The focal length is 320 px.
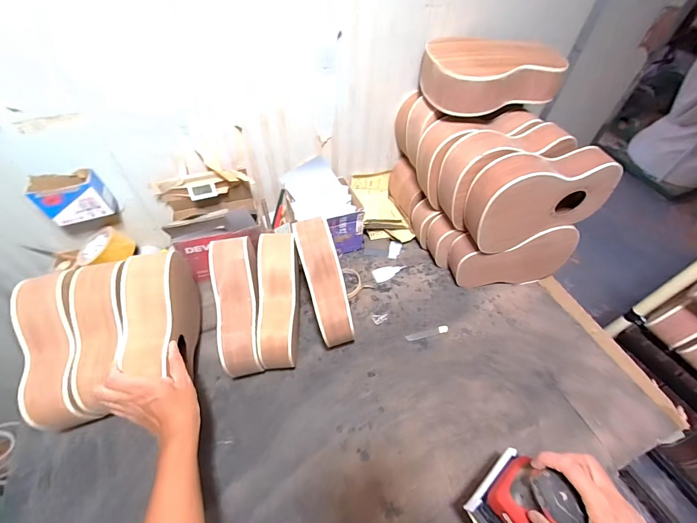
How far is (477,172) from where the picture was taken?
1.966ft

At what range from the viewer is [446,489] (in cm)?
55.7

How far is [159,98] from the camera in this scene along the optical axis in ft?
2.02

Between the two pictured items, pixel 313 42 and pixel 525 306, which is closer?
pixel 313 42

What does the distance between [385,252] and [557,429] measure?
1.738 feet

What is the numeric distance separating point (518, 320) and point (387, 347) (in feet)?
1.06

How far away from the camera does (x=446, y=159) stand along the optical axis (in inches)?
25.39

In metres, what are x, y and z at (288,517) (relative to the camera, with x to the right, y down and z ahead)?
(-0.099, 0.421, 0.529)

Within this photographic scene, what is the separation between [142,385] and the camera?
44.4 centimetres

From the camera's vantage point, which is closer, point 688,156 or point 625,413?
point 625,413

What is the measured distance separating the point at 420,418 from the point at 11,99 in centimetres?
91.2

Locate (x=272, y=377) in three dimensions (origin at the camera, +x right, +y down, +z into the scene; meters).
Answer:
(-0.158, 0.242, 0.671)

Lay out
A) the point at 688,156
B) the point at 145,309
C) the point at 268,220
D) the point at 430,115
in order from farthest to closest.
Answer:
1. the point at 688,156
2. the point at 268,220
3. the point at 430,115
4. the point at 145,309

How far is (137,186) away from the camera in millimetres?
694

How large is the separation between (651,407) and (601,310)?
128.6 centimetres

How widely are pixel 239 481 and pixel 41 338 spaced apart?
416 mm

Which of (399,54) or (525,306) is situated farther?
(525,306)

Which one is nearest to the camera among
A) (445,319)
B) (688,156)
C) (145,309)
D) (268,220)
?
(145,309)

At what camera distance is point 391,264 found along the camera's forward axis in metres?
0.87

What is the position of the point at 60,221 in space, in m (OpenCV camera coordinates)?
(-0.586, -0.082, 0.655)

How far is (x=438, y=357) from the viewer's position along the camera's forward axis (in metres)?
0.70

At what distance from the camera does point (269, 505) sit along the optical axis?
54.0 centimetres

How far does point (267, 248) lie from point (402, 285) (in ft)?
1.21
